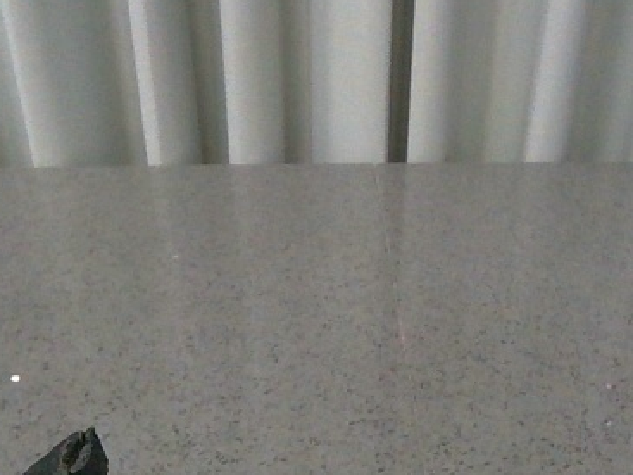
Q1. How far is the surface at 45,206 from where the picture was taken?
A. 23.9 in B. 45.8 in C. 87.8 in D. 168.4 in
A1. A

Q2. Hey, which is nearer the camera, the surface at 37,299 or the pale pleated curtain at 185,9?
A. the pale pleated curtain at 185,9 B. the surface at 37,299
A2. B

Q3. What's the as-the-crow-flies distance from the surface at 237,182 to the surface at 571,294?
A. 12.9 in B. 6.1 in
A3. A

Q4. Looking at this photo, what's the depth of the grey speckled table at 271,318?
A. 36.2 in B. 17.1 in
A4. B

